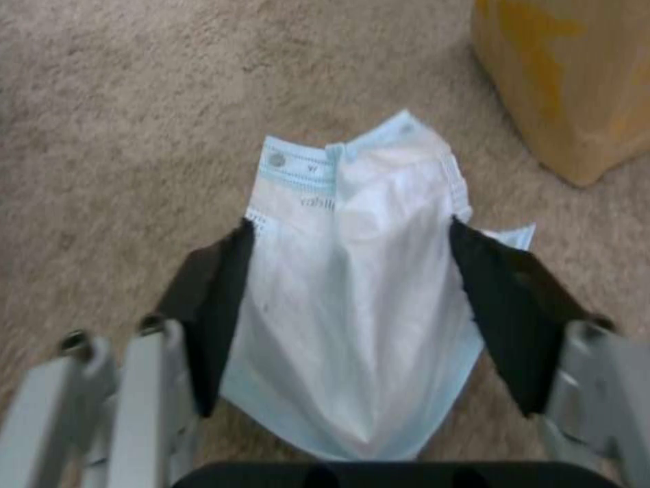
Prompt: What depth would a depth sensor at the camera report for the pale blue-white wrapper at x=352, y=306?
Response: 11.1 centimeters.

Prompt: What's the range from the camera to the spot at pixel x=389, y=205?
Response: 12.2 centimeters.

Prompt: Report the depth value at the spot at pixel x=447, y=149.
Response: 13.9 centimeters.

Prompt: Of the spot at pixel x=496, y=399 and the spot at pixel x=268, y=101, which one is farther from the camera?
Response: The spot at pixel x=268, y=101.

Prompt: I'm wondering how far the pale blue-white wrapper at x=352, y=306 is from the spot at pixel x=268, y=101.
Response: 11.8 centimeters.

